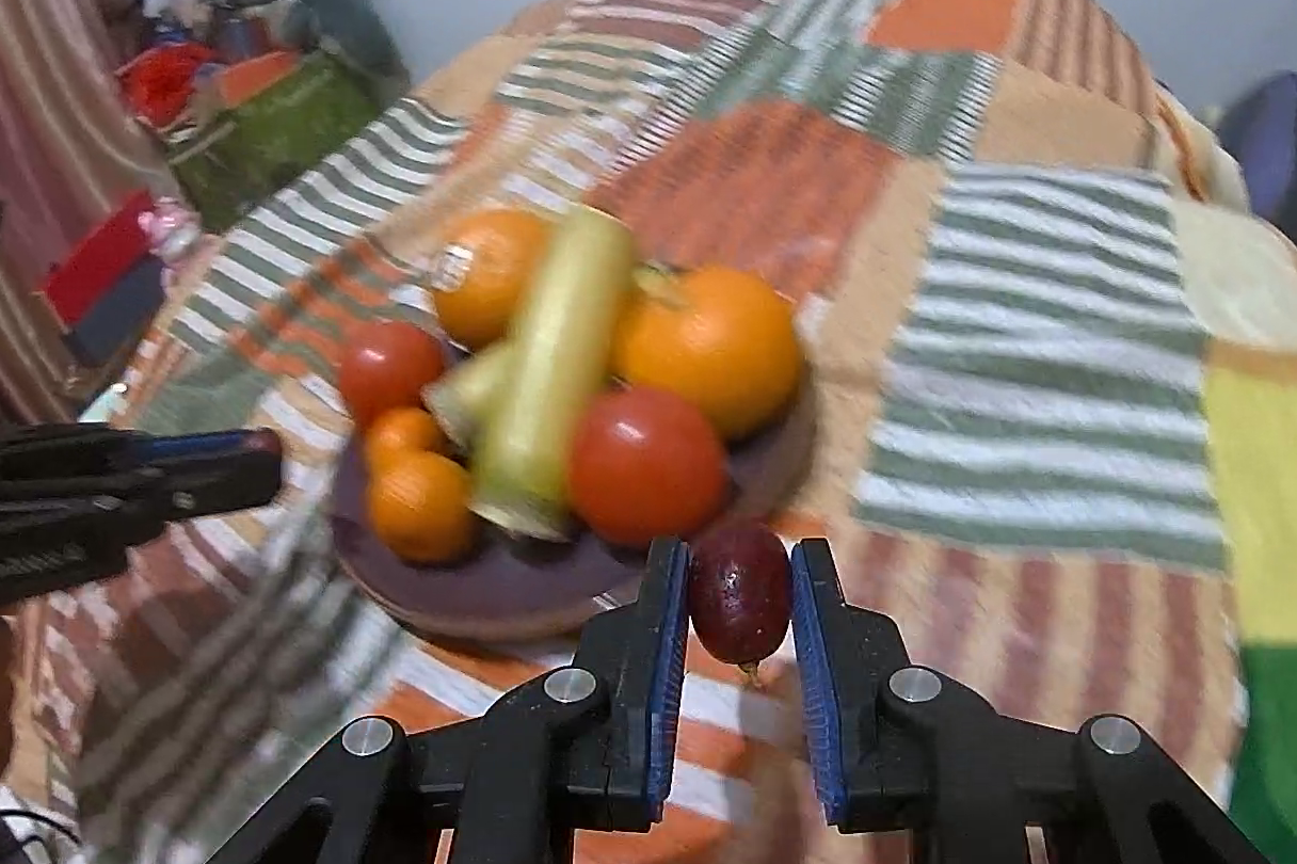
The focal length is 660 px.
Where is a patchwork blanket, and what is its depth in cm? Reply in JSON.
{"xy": [1109, 466], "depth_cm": 19.8}
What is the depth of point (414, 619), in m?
0.171
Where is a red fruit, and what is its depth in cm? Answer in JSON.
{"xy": [741, 577], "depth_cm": 10.4}
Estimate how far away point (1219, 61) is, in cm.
99.3
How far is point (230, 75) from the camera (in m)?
1.014
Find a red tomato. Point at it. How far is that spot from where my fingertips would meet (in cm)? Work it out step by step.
Where the fingertips would meet: at (737, 583), depth ≈ 12.9 cm
Red tomato: at (646, 470), depth ≈ 17.2 cm
Ahead = object depth - fingertip depth = 17.2 - 12.9 = 4.3 cm
Right of the fingertips ≈ -2.3 cm
Down from the fingertips ≈ -1.8 cm
Straight-line distance = sqrt(ahead^2 + right^2 + down^2) = sqrt(4.3^2 + (-2.3)^2 + (-1.8)^2) = 5.2 cm
